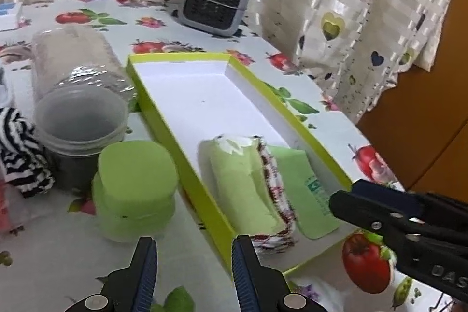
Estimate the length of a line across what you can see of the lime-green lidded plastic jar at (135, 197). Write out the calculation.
True span ~ 6.7 cm
Edge pixels: (135, 140), (135, 240)
Span in the image = 240 - 140 = 100 px
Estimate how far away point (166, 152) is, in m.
0.195
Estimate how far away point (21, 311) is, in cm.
15.3
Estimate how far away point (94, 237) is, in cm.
20.5
